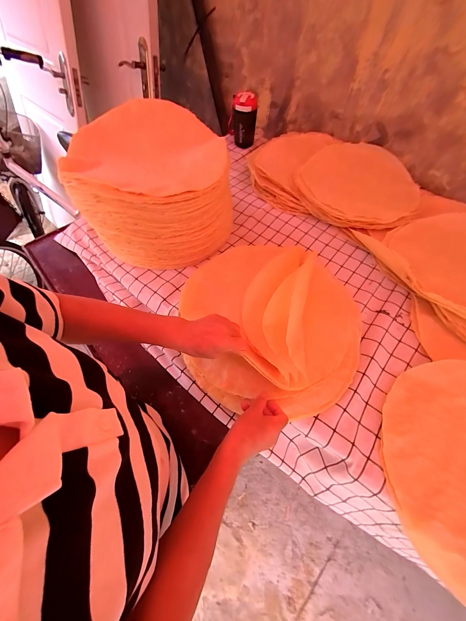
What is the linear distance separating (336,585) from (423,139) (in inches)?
60.96

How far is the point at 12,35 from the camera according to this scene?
106.1cm

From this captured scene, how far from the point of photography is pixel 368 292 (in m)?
0.570

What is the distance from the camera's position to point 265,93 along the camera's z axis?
0.942m

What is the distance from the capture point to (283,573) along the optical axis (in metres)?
0.876

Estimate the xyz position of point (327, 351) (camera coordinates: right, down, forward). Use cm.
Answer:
(18.7, 8.1, 46.2)

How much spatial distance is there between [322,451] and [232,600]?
0.903m

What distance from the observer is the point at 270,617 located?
82.3cm

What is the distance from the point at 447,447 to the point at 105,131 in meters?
0.948

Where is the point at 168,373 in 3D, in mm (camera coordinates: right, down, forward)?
(-140, 138, 507)

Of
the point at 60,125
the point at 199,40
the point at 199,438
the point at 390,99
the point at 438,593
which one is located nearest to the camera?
the point at 199,438

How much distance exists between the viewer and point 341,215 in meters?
0.639

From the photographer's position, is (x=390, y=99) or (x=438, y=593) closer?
(x=390, y=99)

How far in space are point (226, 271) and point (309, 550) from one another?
44.05 inches

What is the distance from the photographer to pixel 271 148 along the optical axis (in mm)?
836

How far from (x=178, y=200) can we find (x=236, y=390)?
1.244ft

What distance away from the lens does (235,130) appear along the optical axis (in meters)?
0.896

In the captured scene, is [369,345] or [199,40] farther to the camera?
[199,40]

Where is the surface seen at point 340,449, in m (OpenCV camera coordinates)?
(0.183, 0.238, 0.399)

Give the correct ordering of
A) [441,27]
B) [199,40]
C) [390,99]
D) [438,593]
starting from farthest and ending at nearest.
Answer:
[199,40] > [438,593] > [390,99] > [441,27]

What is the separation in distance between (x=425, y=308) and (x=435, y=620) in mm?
1130

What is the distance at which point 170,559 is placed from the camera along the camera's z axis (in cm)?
24.2

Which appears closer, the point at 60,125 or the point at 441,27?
the point at 441,27
